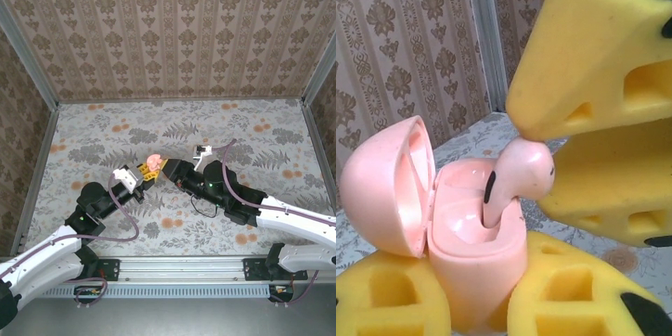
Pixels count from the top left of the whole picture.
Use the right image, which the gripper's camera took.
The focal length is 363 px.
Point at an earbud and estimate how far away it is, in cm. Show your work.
Location: (529, 167)
Endpoints: (493, 179), (547, 193)
Size in the image = sqrt((547 - 493)**2 + (193 - 179)**2) = 56 px
Physical size ~ 1.2 cm
Depth = focal length * physical size / size in the image = 363 * 1.2 / 56 = 7.8 cm
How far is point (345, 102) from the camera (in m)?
0.670
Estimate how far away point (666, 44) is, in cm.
6.2
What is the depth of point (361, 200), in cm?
6.7
